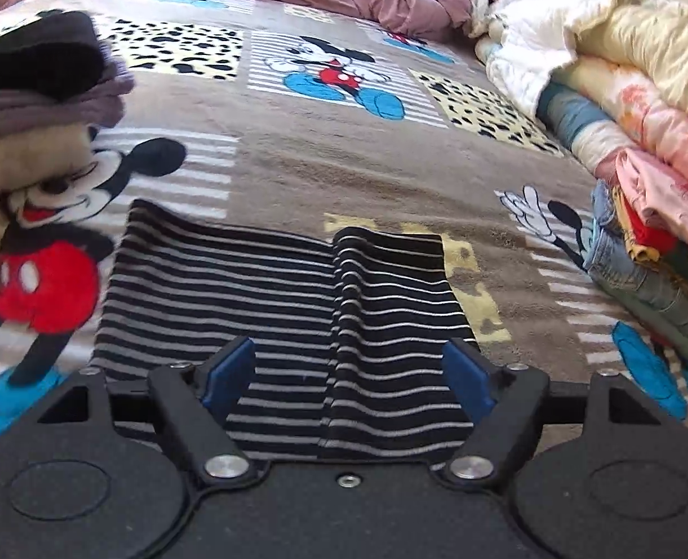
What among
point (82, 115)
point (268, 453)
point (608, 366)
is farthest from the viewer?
point (608, 366)

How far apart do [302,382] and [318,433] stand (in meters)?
0.03

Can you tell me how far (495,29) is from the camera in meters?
0.99

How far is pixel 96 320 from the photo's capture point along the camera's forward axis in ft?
0.71

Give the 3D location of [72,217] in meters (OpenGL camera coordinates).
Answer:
(-0.205, 0.043, -0.261)

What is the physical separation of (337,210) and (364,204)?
0.109ft

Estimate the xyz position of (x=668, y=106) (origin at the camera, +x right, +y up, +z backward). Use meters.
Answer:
(0.569, 0.289, -0.508)

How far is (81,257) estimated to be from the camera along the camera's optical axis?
0.24 metres

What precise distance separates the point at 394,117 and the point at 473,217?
0.720 ft

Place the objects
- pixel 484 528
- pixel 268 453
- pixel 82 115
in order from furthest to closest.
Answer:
pixel 82 115
pixel 268 453
pixel 484 528

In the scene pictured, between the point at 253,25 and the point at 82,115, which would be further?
the point at 253,25

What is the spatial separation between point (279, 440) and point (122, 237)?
0.532ft

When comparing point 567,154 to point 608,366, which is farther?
point 567,154

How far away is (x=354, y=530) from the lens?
0.167 ft

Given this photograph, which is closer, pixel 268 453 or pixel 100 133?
pixel 268 453

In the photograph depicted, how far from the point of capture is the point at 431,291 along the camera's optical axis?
0.988 feet

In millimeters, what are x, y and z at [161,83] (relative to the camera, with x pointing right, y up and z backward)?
(-233, 243, -445)

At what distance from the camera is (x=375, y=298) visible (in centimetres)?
27.9

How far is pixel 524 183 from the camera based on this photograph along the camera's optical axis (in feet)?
1.74

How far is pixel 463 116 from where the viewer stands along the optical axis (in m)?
0.65

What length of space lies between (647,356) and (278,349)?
0.37 m

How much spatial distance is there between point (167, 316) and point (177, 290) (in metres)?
0.02

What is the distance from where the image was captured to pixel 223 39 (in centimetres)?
63.0
